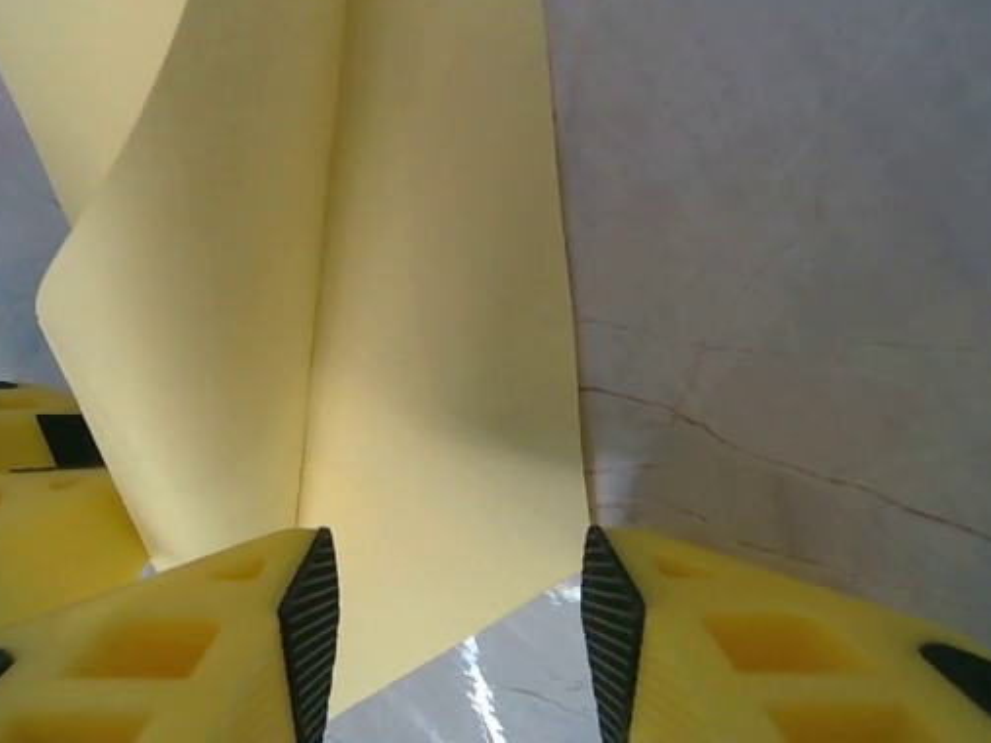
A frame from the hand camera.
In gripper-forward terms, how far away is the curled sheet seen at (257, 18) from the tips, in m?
0.026 m
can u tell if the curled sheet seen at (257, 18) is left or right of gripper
Left
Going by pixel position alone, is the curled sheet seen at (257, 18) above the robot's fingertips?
Yes
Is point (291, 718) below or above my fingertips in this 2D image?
Below
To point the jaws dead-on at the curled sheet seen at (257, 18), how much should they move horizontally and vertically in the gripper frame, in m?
Left by 0.024 m, up by 0.060 m
